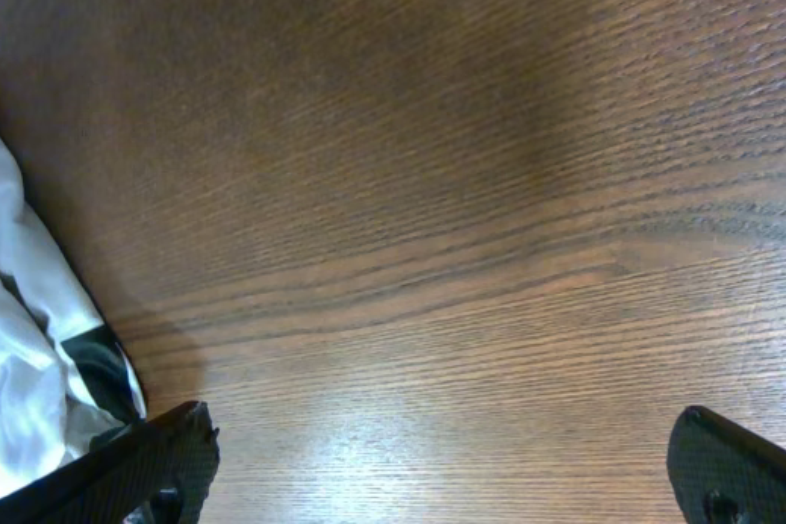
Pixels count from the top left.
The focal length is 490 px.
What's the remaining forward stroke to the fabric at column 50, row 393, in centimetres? 13.0
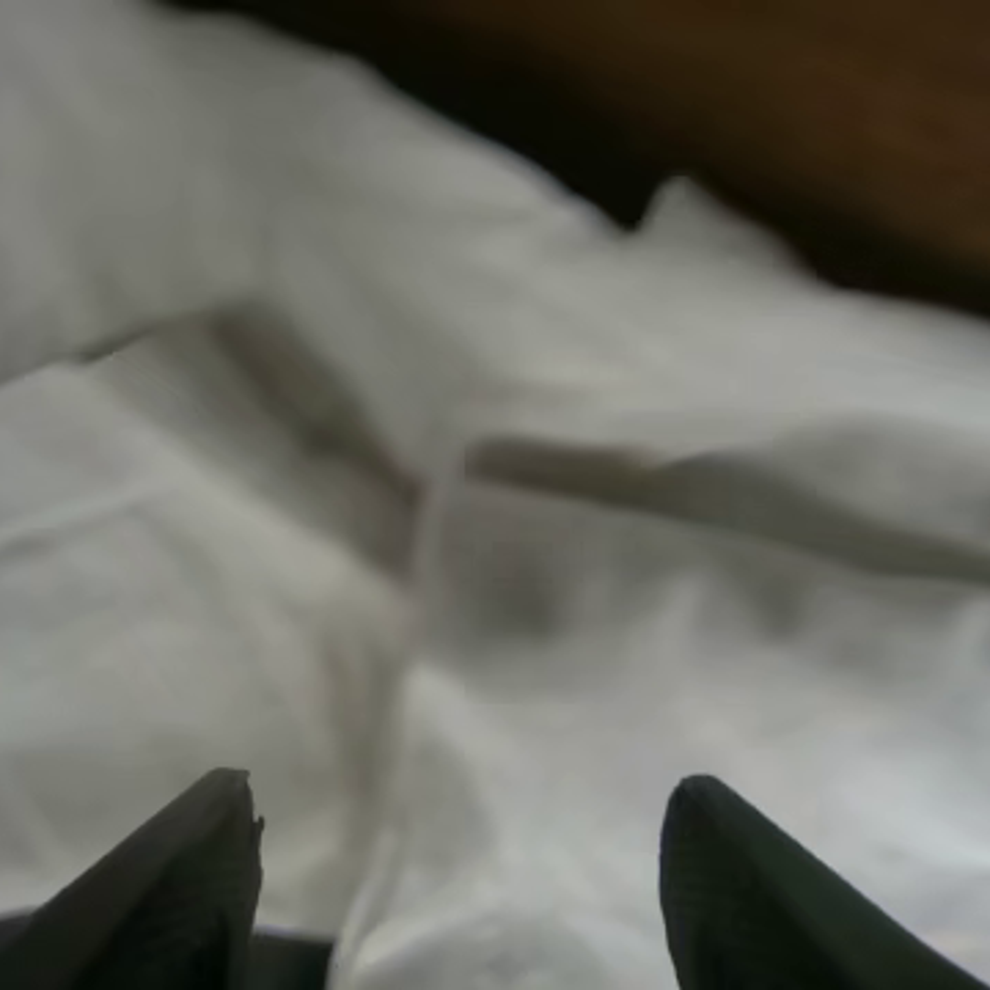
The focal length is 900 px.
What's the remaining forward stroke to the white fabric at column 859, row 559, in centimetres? 4.1
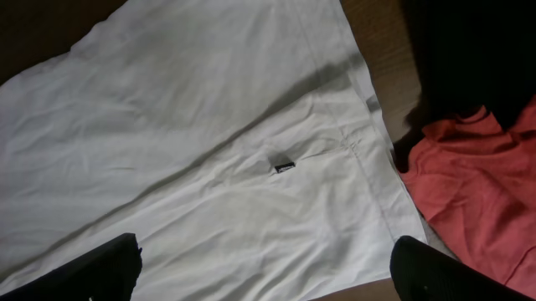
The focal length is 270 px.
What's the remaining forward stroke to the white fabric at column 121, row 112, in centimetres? 15.6
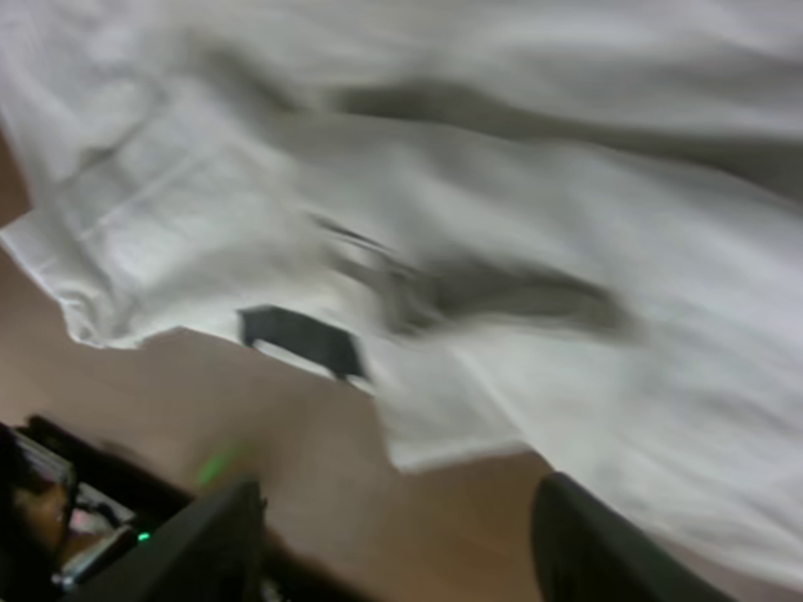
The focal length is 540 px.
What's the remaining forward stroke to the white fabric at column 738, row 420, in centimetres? 5.3
